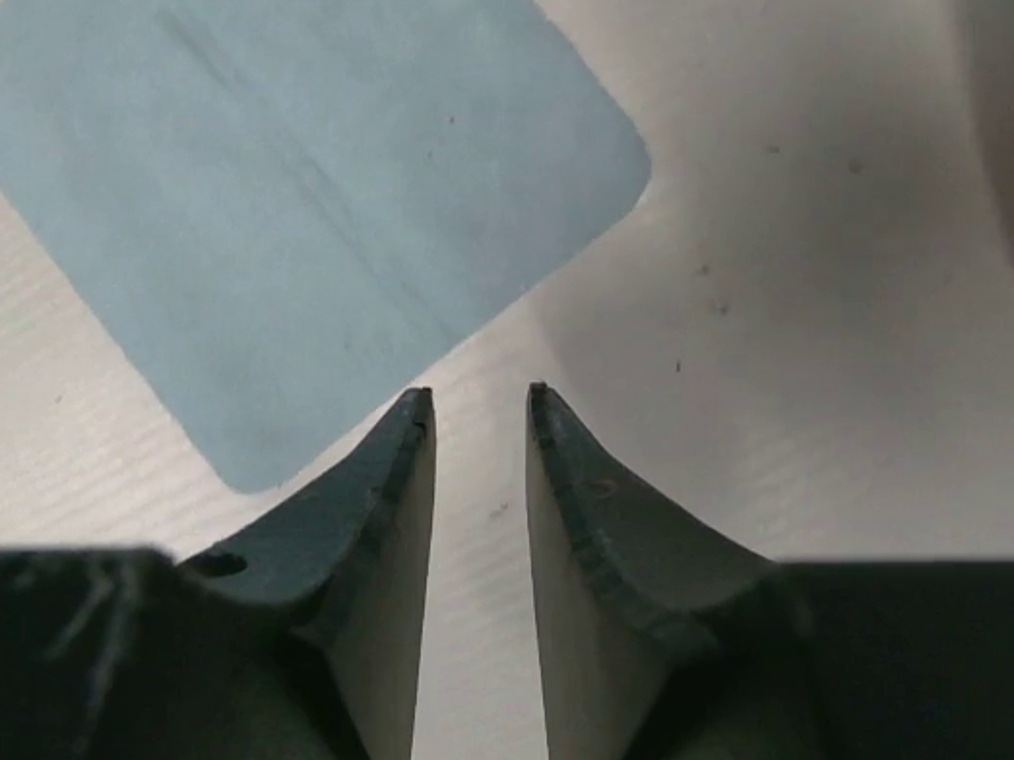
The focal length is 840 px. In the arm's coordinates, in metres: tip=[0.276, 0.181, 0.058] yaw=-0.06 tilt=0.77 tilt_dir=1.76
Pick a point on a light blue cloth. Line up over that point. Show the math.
Light blue cloth: pixel (305, 144)
Going straight down, the gripper lands at: (527, 357)
Offset right in the image ~ -0.053 m
Offset up in the image ~ 0.049 m
Image right, in the arm's axes = (cos(yaw), sin(yaw)) = (cos(-0.06), sin(-0.06)) = (0.998, -0.060)
Image up, in the arm's axes = (-sin(yaw), cos(yaw)) = (0.060, 0.998)
Move = offset right * image right + offset up * image up = -0.053 * (0.998, -0.060) + 0.049 * (0.060, 0.998) = (-0.050, 0.052) m
Goal = tip + move = (0.276, 0.181) + (-0.050, 0.052) = (0.226, 0.233) m
Length of the move = sqrt((-0.050)**2 + 0.052**2) = 0.072 m
Lined up already (within 0.02 m)? 0.072 >= 0.02, so no
